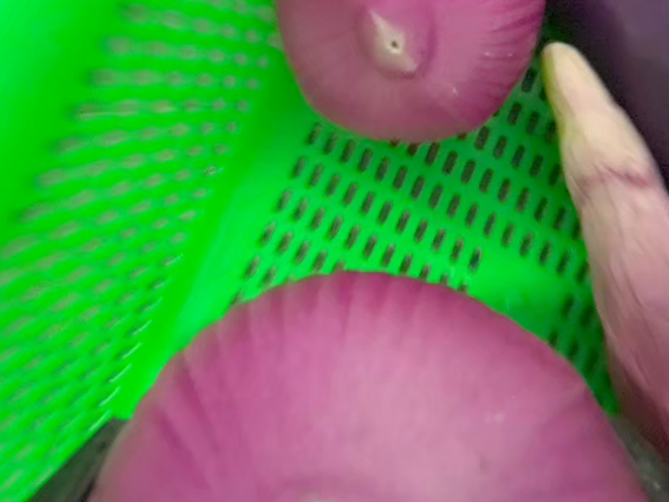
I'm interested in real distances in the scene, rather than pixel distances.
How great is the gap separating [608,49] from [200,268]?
0.141 m

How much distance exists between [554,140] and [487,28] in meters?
0.066

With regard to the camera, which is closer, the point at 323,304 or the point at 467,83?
the point at 323,304

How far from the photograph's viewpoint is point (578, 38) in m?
0.151

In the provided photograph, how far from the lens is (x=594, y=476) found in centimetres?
7.0

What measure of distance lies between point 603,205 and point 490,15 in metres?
0.062

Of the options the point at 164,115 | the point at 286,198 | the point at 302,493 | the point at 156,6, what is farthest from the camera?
the point at 286,198

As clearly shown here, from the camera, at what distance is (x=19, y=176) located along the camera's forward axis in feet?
0.360

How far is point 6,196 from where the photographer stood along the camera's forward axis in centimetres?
11.0

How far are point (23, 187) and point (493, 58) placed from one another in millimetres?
110

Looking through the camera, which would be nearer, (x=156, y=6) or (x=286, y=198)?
(x=156, y=6)

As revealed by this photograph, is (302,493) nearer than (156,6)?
Yes

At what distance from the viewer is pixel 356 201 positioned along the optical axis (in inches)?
7.38

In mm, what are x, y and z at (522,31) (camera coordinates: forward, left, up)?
(132, -49, 53)

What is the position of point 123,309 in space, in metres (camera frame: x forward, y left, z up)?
(0.165, 0.060, -0.014)

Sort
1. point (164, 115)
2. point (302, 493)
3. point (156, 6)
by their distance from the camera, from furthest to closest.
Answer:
1. point (164, 115)
2. point (156, 6)
3. point (302, 493)

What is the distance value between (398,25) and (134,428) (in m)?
0.095

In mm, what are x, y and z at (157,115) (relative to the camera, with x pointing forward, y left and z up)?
(137, 44, 33)

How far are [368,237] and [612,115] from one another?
0.272 feet

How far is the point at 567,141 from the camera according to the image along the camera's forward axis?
0.506ft

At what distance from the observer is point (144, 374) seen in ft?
0.626

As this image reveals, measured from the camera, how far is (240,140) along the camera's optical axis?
178mm

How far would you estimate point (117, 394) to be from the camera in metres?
0.184
